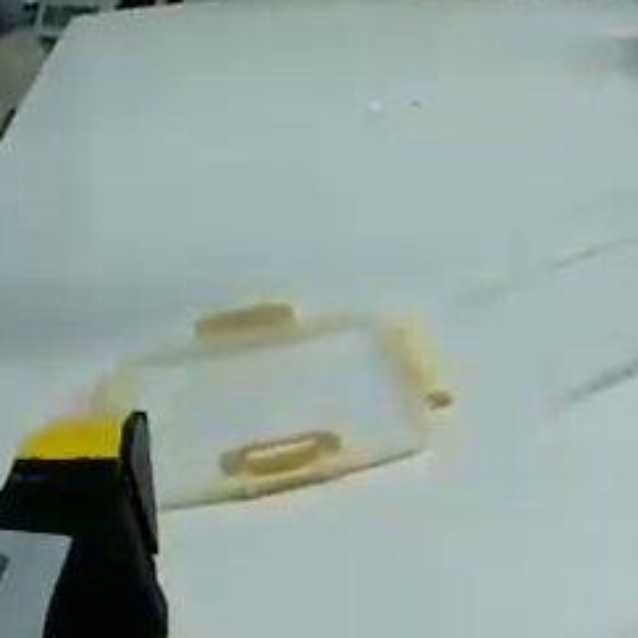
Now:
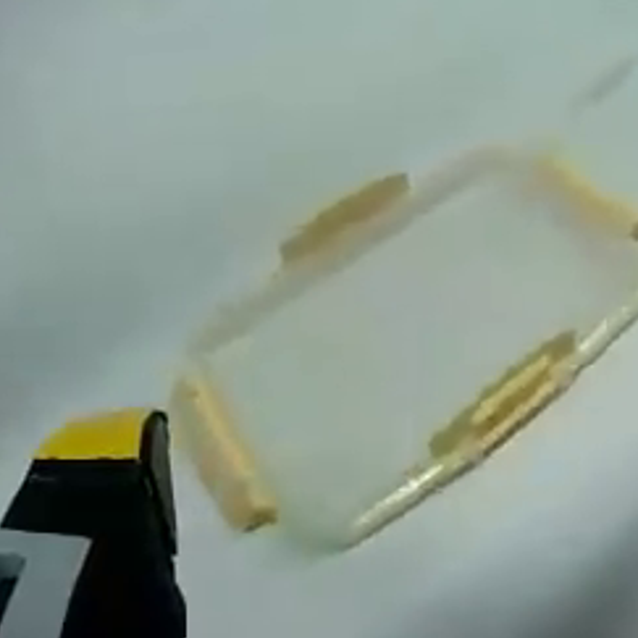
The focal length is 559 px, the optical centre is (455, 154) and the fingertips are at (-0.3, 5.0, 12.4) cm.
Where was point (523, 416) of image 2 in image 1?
[292, 480]
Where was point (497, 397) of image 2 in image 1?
[267, 452]
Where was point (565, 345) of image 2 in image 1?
[331, 443]
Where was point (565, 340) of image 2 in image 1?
[331, 438]
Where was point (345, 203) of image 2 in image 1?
[242, 311]
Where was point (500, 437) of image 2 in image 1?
[271, 487]
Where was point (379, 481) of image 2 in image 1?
[191, 479]
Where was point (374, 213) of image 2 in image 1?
[265, 326]
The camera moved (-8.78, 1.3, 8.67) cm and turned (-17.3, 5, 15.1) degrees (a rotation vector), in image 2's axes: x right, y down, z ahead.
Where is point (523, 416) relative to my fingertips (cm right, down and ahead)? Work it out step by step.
Match in image 1: (292, 480)
Lens distortion: too large to triangulate
Depth by eye: about 17.3 cm
Right of the camera: about 2.3 cm
Down from the camera: about 8.8 cm
Offset = (right, down, depth) - fingertips = (2.3, 8.8, 17.3) - (-0.3, 5.0, 12.4) = (2.6, 3.8, 4.9) cm
Is that point where the fingertips would close? no
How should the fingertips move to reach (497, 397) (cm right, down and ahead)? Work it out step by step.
Match in image 1: (267, 452)
Lens distortion: too large to triangulate
Depth by eye: about 15.6 cm
Right of the camera: about 1.3 cm
Down from the camera: about 7.3 cm
Offset = (right, down, depth) - fingertips = (1.3, 7.3, 15.6) - (-0.3, 5.0, 12.4) = (1.6, 2.3, 3.2) cm
Is that point where the fingertips would close? no
